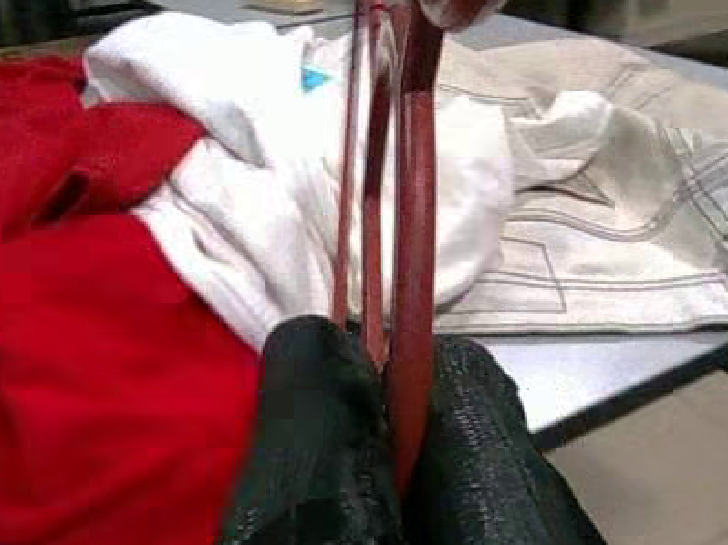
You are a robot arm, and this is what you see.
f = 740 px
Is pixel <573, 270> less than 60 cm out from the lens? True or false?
True
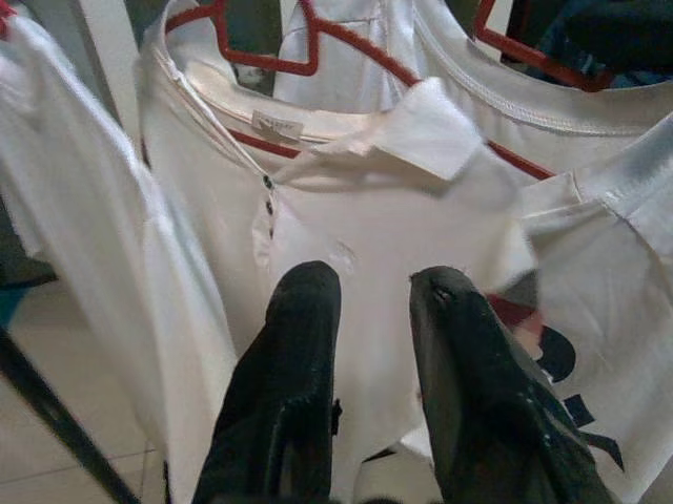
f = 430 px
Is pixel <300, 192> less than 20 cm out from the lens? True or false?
False
